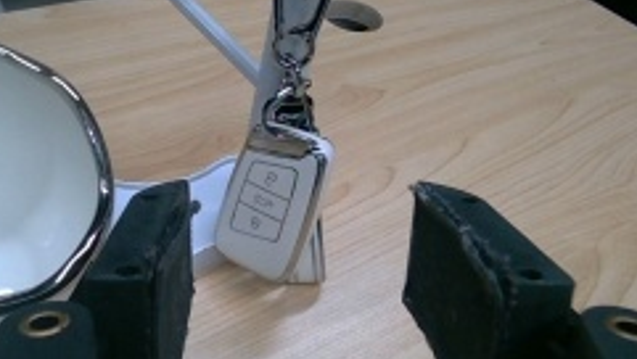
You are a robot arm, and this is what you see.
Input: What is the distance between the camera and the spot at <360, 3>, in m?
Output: About 0.48 metres
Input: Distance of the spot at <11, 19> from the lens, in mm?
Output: About 370 millimetres
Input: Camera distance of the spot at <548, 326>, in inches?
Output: About 3 inches
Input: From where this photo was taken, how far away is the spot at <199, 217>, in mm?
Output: About 270 millimetres
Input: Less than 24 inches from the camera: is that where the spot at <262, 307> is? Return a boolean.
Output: True
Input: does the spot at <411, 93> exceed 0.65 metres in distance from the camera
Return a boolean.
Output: False
